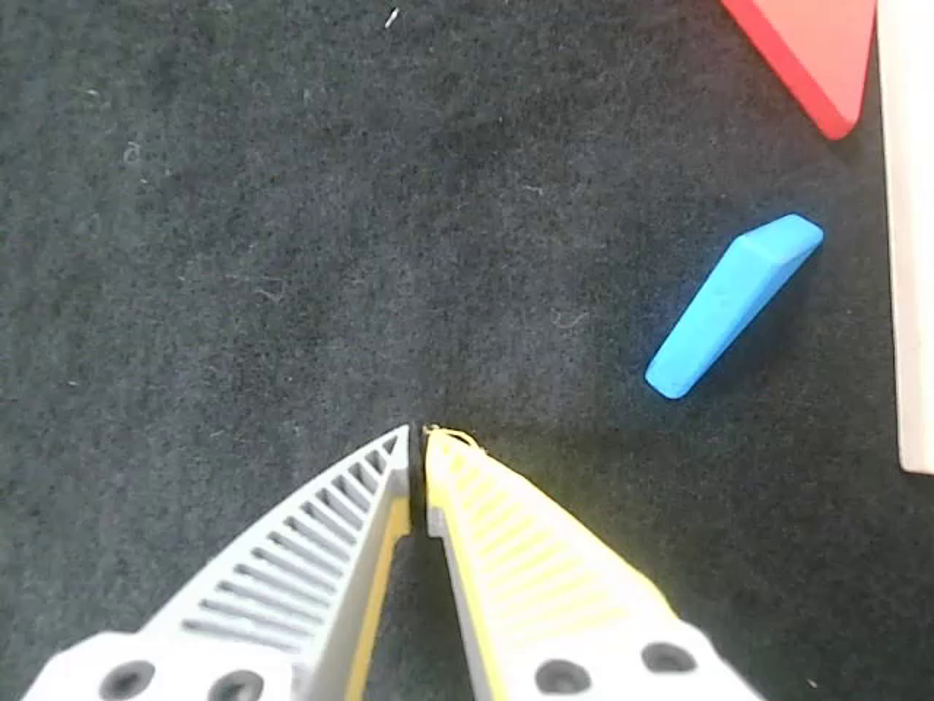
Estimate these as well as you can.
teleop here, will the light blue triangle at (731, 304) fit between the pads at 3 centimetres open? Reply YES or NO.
YES
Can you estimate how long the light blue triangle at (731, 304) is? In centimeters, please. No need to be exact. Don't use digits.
five centimetres
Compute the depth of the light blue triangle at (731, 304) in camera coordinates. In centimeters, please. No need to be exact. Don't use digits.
twelve centimetres
